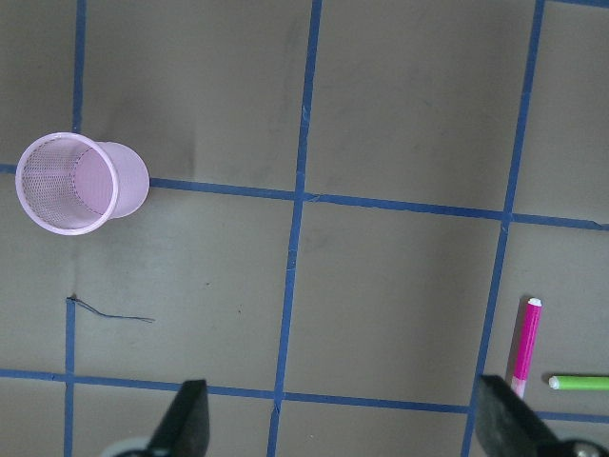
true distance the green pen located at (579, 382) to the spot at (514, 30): 40.4 centimetres
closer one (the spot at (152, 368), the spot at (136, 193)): The spot at (136, 193)
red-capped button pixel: Not found
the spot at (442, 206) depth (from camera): 49.0 centimetres
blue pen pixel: Not in view
